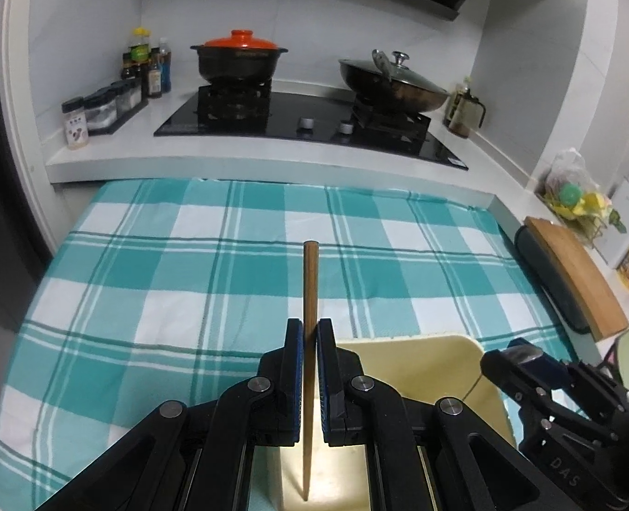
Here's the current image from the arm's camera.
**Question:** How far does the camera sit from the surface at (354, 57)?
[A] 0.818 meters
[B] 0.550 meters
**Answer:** [A]

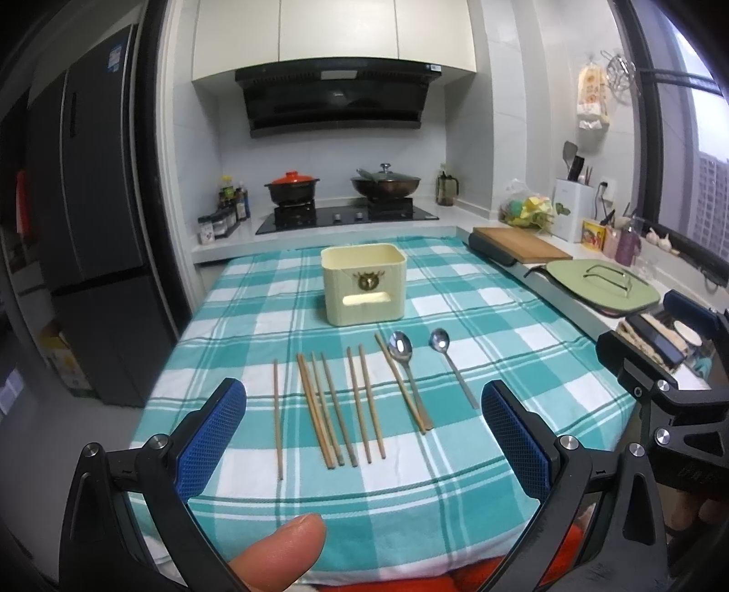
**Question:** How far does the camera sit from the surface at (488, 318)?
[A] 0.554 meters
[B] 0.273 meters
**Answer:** [A]

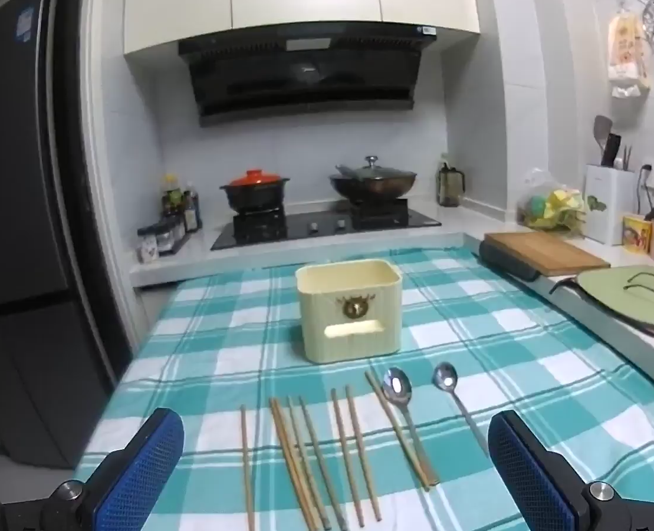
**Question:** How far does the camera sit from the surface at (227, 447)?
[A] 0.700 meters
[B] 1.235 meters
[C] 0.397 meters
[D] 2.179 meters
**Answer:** [C]

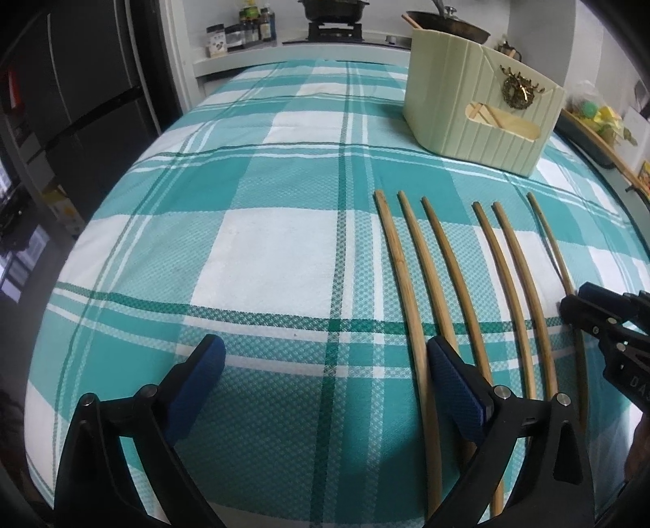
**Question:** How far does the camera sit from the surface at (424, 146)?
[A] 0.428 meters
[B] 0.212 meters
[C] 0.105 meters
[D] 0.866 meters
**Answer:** [B]

